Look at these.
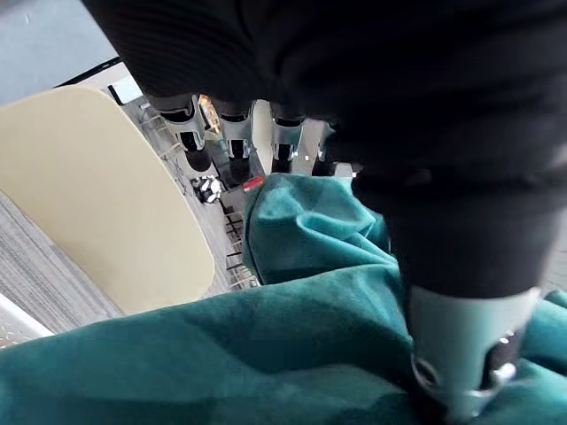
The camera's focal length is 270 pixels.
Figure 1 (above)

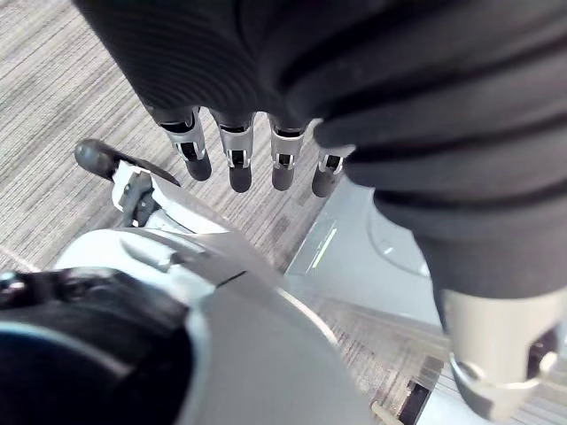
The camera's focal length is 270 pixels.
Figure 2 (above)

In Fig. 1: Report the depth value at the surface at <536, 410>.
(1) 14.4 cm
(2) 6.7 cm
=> 2
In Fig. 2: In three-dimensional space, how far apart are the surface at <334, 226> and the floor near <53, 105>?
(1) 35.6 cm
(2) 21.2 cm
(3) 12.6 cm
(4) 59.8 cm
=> 4
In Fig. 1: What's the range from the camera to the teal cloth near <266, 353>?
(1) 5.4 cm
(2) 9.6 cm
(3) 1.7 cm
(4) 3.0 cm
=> 2
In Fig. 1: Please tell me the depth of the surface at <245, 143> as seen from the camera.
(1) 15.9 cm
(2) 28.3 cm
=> 1
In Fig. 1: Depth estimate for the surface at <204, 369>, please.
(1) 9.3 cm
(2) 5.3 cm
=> 1
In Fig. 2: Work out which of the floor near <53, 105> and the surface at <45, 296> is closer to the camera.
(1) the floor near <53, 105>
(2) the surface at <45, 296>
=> 2
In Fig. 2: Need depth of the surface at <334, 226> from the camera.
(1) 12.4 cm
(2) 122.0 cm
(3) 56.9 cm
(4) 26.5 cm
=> 3
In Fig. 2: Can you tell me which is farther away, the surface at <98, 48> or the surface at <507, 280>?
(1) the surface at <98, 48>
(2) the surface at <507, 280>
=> 1
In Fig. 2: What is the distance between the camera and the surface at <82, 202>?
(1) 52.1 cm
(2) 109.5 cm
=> 1
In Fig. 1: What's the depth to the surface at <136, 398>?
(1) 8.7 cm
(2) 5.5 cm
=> 1
